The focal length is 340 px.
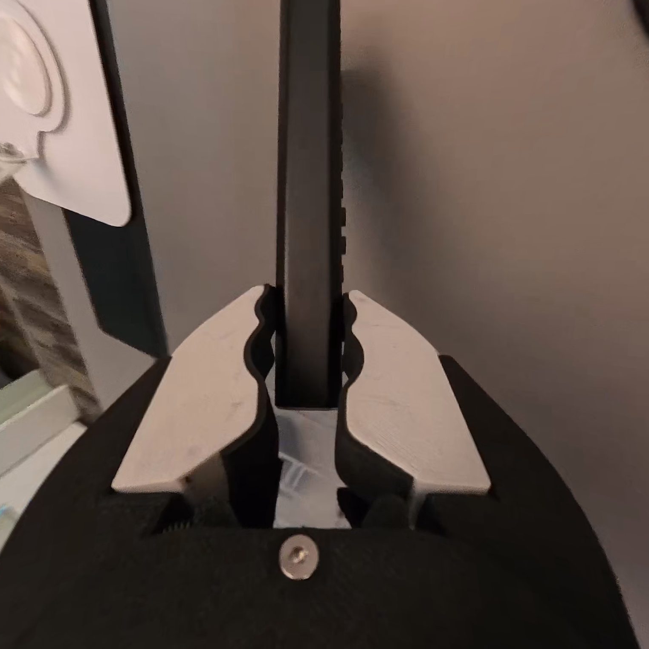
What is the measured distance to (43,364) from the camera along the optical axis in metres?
2.72

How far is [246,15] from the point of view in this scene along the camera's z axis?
0.18m

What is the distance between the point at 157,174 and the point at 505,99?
0.782 ft

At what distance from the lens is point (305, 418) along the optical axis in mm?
341

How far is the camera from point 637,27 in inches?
5.21

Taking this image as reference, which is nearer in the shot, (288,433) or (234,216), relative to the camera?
(234,216)

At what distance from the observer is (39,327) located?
236.8 cm

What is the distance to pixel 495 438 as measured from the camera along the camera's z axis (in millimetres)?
73

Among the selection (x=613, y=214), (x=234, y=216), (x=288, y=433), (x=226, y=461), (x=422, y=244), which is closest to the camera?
(x=226, y=461)

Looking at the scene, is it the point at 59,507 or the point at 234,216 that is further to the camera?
the point at 234,216

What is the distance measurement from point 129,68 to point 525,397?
34.6cm

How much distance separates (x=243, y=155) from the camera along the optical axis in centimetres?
22.5

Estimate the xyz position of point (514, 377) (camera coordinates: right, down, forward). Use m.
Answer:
(0.122, 0.034, 0.229)

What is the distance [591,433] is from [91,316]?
511 mm

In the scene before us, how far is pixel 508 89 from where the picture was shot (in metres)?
0.16

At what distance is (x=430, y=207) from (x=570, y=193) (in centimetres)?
6.4

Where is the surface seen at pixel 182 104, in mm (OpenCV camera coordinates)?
(-96, -147, 223)

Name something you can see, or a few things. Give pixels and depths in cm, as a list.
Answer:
- grey table (521, 218): 18.1 cm
- long black USB hub (310, 156): 12.5 cm
